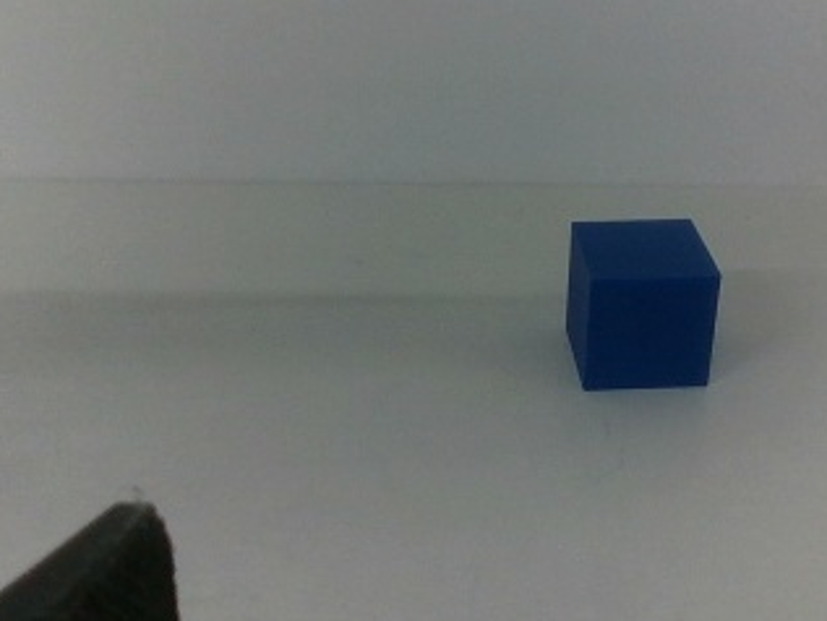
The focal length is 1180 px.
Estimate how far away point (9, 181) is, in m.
0.638
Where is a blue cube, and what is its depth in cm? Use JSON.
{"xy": [645, 275], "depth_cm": 45.0}
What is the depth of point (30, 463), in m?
0.420
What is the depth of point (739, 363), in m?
0.494
